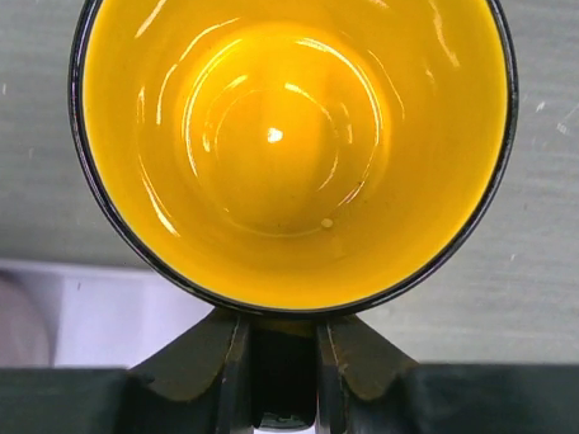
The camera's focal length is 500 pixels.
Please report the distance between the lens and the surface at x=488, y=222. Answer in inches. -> 10.8
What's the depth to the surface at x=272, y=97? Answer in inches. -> 5.7
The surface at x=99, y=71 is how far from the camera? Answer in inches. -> 4.1
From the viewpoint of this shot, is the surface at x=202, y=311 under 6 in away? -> no
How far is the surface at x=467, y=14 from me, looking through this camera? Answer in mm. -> 105
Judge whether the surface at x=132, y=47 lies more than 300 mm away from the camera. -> no
